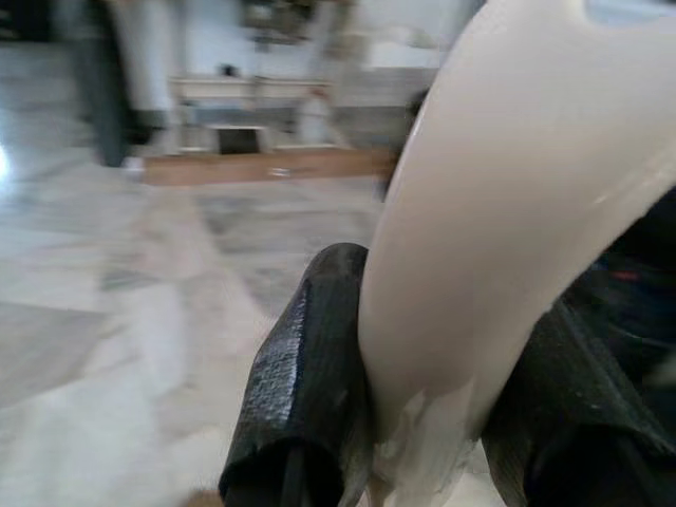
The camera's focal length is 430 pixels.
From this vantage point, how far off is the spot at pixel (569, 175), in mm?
Roughly 67 millimeters from the viewpoint.
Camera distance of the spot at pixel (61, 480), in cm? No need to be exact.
Its depth is about 78 centimeters.
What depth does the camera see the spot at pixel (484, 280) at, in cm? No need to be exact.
The depth is 8 centimeters.
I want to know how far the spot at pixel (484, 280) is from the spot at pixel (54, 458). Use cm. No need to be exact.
98 centimeters or so.
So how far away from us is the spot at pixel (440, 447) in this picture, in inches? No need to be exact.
Roughly 3 inches from the viewpoint.
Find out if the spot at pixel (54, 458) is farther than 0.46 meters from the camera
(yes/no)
Yes.
